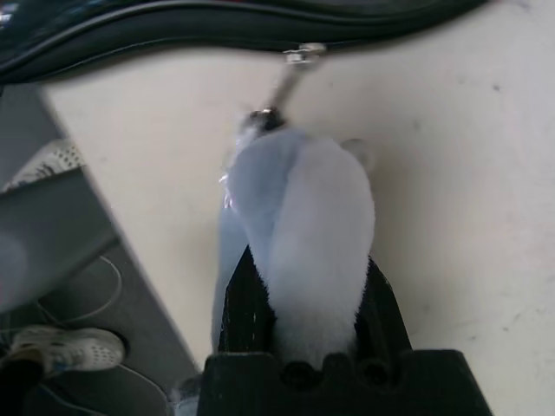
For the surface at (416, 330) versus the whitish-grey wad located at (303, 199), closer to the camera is the whitish-grey wad located at (303, 199).
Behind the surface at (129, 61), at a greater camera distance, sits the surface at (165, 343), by 37 inches.
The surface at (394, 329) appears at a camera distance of 3 inches.
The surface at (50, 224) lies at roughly 11 inches from the camera.
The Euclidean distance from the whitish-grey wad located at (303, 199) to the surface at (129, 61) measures 3 inches.
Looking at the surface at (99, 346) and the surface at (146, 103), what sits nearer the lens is the surface at (146, 103).
